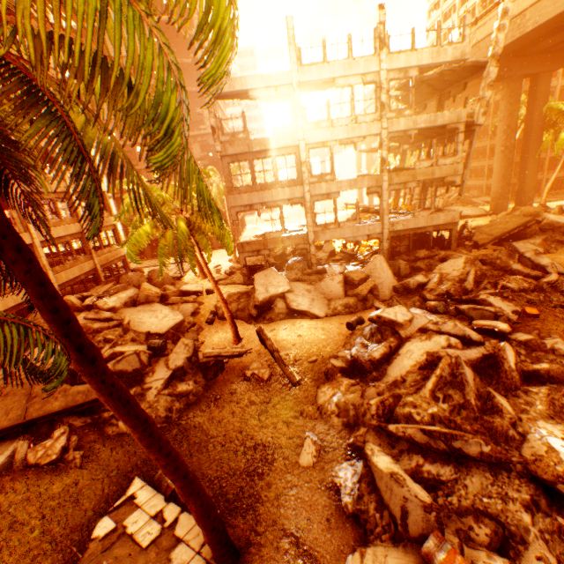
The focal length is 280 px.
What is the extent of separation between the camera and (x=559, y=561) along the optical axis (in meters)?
5.14

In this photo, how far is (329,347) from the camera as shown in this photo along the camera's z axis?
1312 cm

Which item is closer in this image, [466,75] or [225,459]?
[225,459]

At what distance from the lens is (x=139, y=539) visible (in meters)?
6.59

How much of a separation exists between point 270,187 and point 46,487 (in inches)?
650

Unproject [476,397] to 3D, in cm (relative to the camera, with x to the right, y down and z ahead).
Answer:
(544, 322, 789)

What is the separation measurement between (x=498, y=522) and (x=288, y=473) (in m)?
4.76

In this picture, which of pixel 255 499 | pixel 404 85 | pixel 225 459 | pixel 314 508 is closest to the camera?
pixel 314 508

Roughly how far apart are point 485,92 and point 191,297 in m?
22.8

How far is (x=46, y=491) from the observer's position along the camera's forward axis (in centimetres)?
800

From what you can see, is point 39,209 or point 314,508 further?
point 314,508

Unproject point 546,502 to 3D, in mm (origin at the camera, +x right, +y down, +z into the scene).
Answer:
(5385, 4489, 5734)

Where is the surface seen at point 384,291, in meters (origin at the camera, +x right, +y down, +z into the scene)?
(6.18, 0.56, 16.97)

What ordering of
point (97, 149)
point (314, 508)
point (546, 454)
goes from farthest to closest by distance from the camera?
point (314, 508), point (546, 454), point (97, 149)

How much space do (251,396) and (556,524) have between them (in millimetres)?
8623

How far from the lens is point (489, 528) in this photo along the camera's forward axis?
18.6 feet

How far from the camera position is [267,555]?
246 inches

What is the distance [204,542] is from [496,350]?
9.54 metres

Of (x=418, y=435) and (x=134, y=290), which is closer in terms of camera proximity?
(x=418, y=435)

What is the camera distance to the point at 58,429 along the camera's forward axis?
9320 mm

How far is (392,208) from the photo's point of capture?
89.2 ft

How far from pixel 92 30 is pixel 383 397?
888cm

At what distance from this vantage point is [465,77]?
60.0 feet
